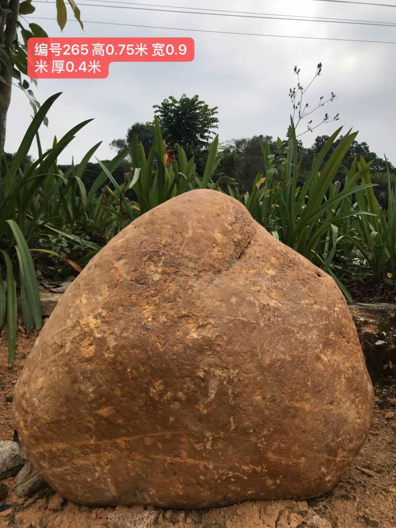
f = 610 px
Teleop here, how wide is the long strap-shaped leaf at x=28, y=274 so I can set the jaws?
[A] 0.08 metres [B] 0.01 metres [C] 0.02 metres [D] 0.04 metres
D
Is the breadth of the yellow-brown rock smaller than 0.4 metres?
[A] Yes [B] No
B
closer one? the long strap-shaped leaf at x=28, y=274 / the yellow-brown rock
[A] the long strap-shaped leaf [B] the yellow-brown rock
B
